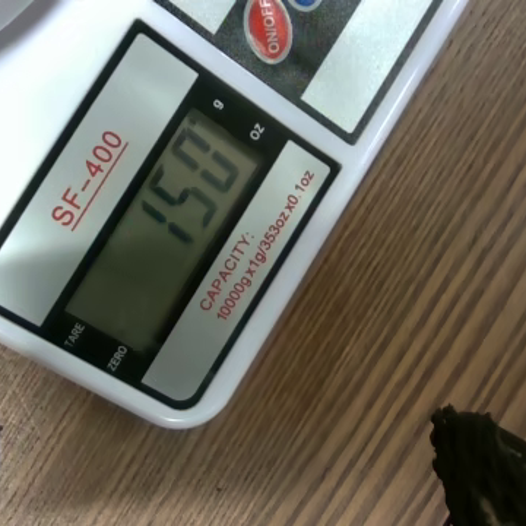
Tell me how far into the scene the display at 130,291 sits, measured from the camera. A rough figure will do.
~4 in.

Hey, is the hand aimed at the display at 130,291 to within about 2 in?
Yes.

